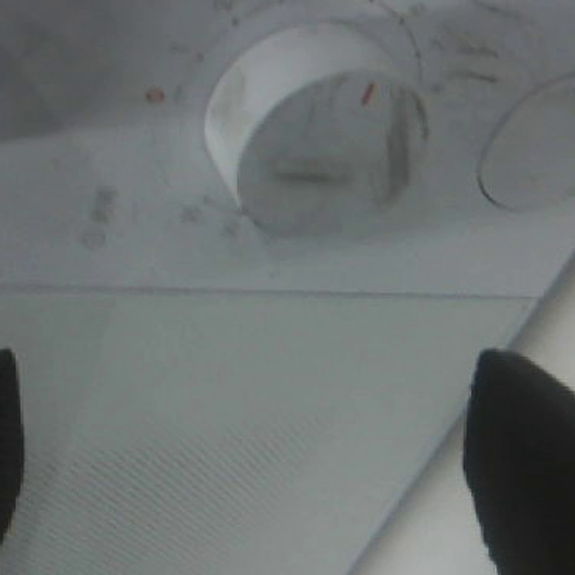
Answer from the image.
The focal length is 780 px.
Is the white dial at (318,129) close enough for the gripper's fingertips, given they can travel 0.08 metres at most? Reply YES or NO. YES
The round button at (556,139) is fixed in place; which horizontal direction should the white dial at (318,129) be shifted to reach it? right
